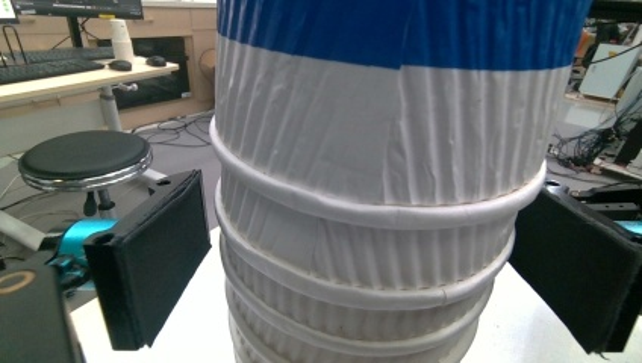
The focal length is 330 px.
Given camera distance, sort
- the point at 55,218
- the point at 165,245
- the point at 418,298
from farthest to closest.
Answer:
the point at 55,218
the point at 165,245
the point at 418,298

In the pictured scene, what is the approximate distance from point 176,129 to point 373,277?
2718mm

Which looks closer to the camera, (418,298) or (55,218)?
(418,298)

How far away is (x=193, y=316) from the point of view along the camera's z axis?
0.37 meters

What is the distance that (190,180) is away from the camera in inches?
3.41

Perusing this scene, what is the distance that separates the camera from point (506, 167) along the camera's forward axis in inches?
1.99

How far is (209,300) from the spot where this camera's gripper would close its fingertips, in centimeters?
33.7

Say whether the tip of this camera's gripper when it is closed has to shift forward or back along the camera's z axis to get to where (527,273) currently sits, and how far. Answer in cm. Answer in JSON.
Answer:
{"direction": "back", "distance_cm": 2.9}

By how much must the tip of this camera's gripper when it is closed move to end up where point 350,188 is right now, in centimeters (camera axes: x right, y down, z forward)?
(-0.5, -0.6, -6.6)

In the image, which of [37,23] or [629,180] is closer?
[37,23]

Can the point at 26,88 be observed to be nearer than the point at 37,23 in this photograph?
Yes

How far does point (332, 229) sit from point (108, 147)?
3.680 ft

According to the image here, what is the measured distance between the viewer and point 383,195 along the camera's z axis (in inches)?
1.87

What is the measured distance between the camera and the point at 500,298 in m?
0.42

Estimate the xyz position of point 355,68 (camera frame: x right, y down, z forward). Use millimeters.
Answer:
(4, -14, 42)

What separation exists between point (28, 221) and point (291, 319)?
1904mm

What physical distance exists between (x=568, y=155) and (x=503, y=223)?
3.05 metres

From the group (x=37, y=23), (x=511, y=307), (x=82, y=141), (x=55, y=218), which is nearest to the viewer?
(x=511, y=307)

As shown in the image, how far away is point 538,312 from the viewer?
0.41m

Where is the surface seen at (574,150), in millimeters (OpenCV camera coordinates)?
(1926, -236, 2477)

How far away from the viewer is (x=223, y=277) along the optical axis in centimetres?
42.1

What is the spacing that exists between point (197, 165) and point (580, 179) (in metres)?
2.54

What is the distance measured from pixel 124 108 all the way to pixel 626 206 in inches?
107.00

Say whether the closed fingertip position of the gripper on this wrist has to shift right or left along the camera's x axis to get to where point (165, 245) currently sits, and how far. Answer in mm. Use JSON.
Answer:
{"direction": "left", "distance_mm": 45}

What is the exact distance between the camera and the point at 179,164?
202.1 centimetres

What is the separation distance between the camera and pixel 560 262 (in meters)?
0.07

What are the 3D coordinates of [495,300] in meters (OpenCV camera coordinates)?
(0.225, 0.153, 0.421)
